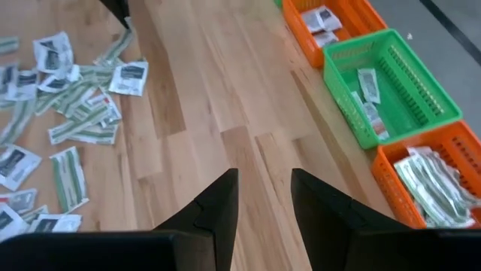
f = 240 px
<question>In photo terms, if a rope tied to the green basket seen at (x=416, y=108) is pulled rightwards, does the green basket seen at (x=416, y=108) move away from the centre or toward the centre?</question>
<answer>Away from the centre</answer>
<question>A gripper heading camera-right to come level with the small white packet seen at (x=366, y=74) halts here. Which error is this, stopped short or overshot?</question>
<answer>Stopped short</answer>
